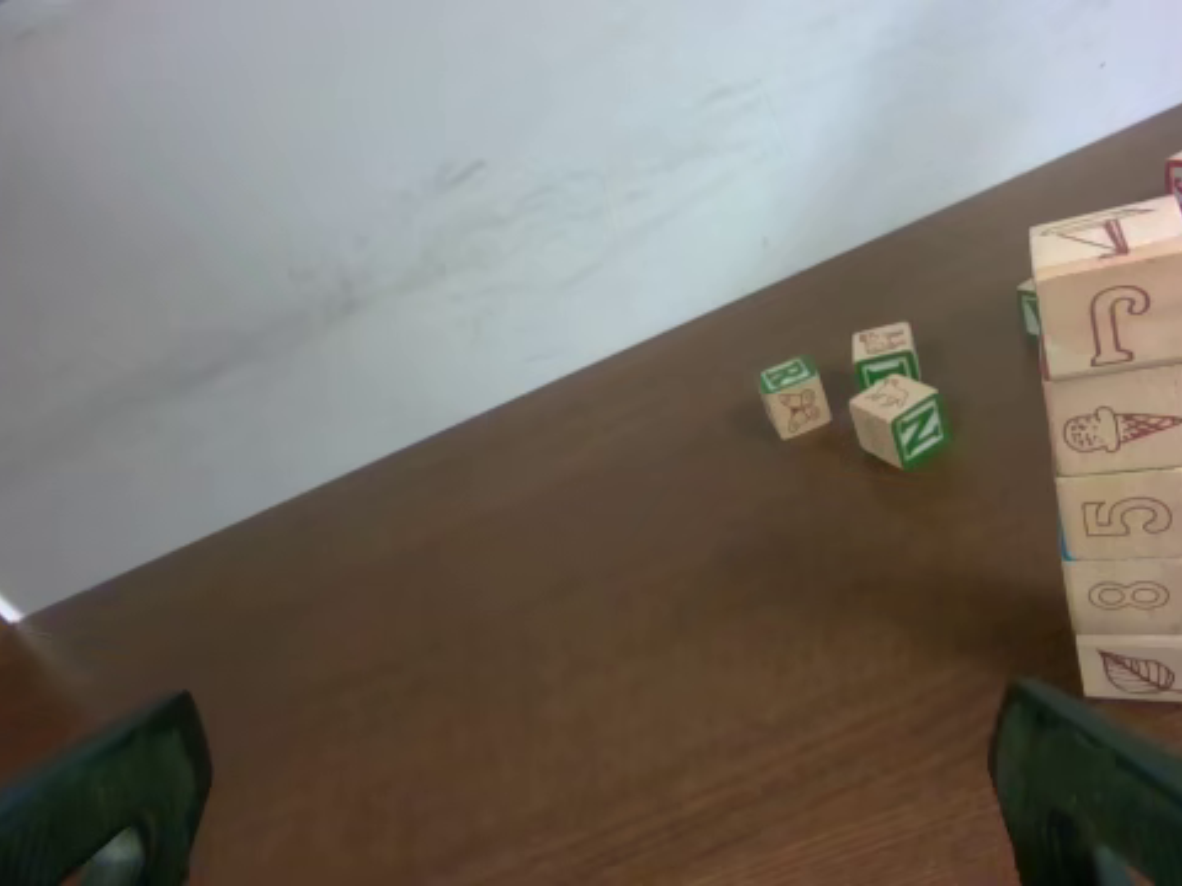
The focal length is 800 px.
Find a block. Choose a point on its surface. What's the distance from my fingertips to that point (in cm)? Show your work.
Where the fingertips would meet: at (597, 727), depth ≈ 9.5 cm
Block: at (1114, 269), depth ≈ 17.4 cm
Forward = object depth - fingertip depth = 17.4 - 9.5 = 7.9 cm
Right of the fingertips ≈ 11.3 cm
Down from the fingertips ≈ -7.2 cm
Distance = sqrt(forward^2 + right^2 + down^2) = sqrt(7.9^2 + 11.3^2 + (-7.2)^2) = 15.6 cm
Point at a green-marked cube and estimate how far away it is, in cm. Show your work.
Position in the image: (880, 345)
Edges: (855, 361), (913, 349)
Span in pixels = sqrt((913 - 855)^2 + (361 - 349)^2) = 59 px
True span ≈ 2.9 cm
Distance = focal length * true span / span in pixels = 800 * 2.9 / 59 = 39.3 cm
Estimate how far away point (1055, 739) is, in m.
0.08
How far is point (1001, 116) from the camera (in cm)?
57.7
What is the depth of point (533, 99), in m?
0.54
